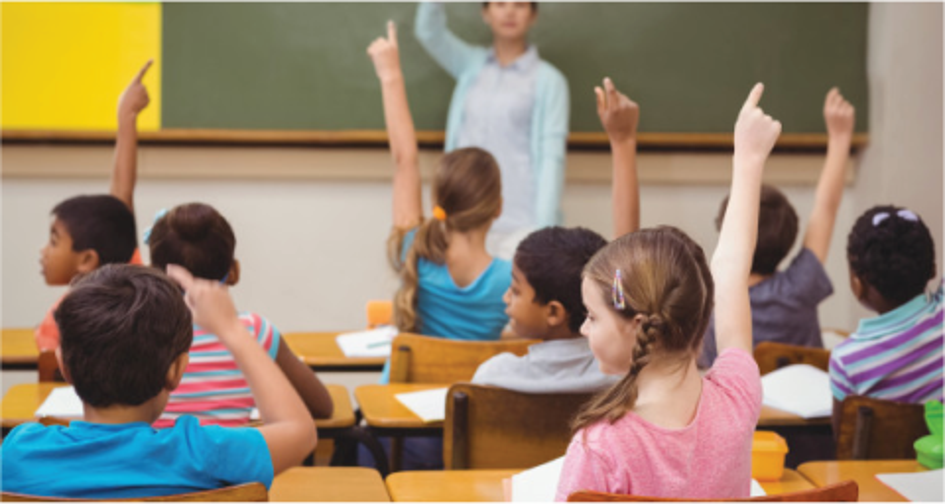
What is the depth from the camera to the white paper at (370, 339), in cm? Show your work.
Edges: (336, 343), (398, 331)
Actual size parallel to the image plane ≈ 17.7 cm
Apparent size = √((398 - 336)² + (343 - 331)²) = 63 px
Focal length ≈ 1140 px
Distance from the camera = focal length · actual size / apparent size = 1140 · 17.7 / 63 = 320.3 cm
